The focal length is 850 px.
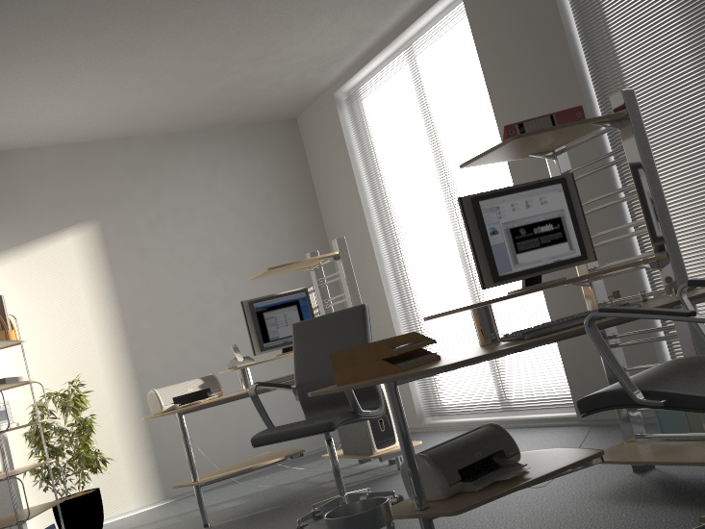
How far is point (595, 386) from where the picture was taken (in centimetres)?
505

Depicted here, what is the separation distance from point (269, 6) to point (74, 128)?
2232 mm

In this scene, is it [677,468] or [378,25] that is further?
[378,25]

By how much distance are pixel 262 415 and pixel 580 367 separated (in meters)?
1.99

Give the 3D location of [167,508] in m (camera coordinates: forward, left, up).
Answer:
(6.52, 1.38, -1.83)

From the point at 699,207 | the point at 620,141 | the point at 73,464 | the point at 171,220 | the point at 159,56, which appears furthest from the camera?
the point at 171,220

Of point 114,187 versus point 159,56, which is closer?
point 159,56

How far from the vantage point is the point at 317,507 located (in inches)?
178

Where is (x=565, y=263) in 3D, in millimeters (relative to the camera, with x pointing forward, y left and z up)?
(3371, -851, 6)

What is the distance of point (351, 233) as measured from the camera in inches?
293

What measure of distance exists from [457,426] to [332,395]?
85.7 inches

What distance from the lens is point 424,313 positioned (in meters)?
6.99

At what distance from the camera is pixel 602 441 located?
4532 millimetres

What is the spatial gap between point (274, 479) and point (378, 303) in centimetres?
170

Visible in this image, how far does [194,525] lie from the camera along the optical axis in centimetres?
542

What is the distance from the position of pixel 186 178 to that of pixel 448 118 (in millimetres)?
2572

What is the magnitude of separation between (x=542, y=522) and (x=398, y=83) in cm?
401

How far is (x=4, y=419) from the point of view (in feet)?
16.7

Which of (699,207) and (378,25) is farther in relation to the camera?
(378,25)

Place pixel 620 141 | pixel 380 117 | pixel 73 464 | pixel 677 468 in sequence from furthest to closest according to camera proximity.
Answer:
pixel 380 117
pixel 73 464
pixel 620 141
pixel 677 468

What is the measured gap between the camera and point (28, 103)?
235 inches

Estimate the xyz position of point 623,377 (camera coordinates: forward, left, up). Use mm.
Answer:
(2328, -752, -314)

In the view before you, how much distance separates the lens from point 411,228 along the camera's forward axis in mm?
6748
